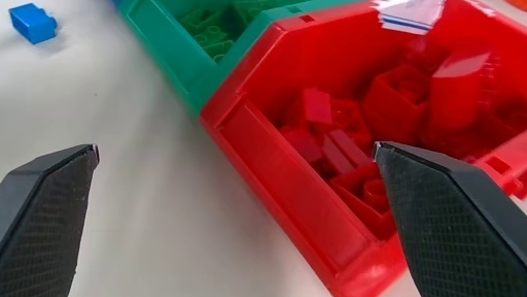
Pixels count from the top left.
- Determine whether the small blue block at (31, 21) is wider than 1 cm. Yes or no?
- Yes
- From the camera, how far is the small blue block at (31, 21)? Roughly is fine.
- 30 cm
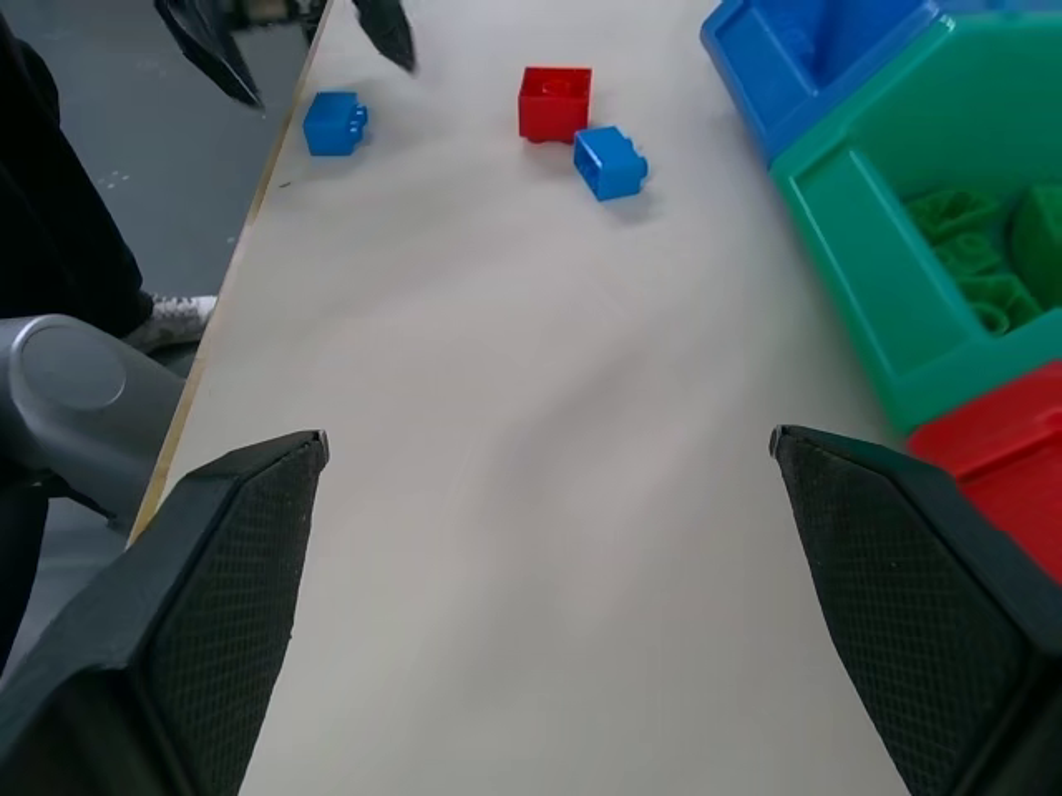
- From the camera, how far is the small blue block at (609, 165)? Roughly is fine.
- 27 cm
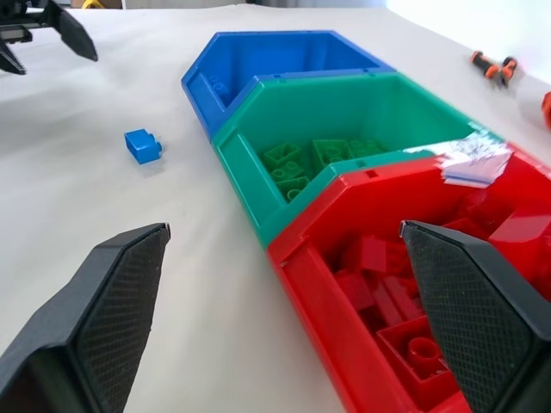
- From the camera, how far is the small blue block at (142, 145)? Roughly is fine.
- 30 cm
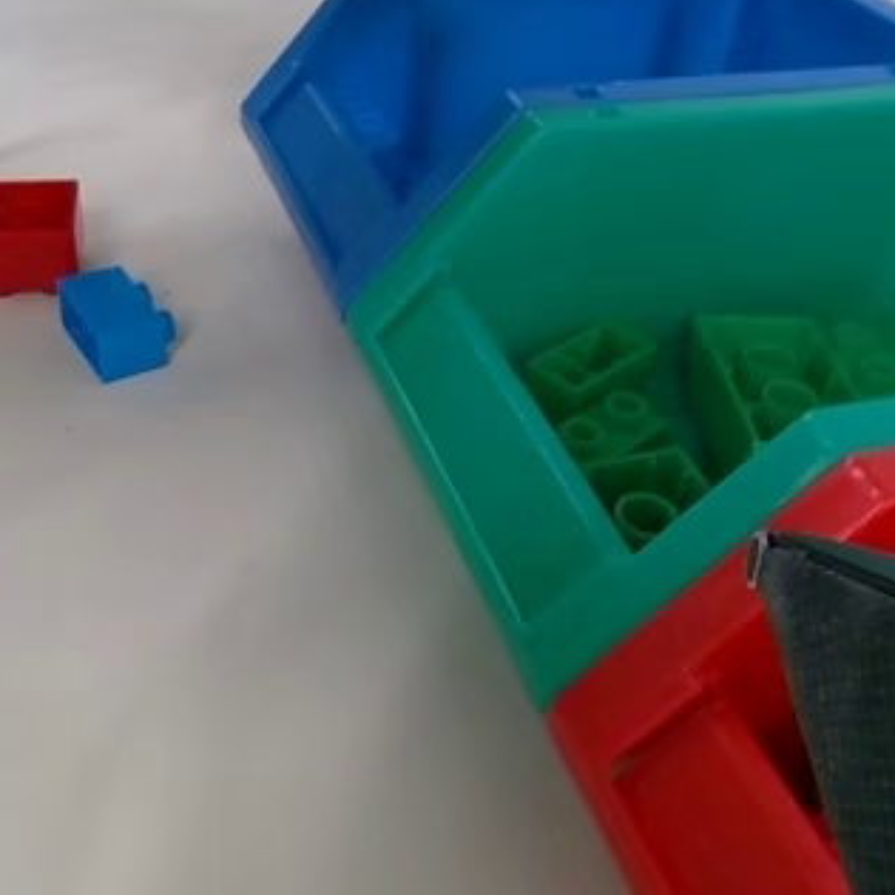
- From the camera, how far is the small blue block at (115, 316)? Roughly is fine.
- 30 cm
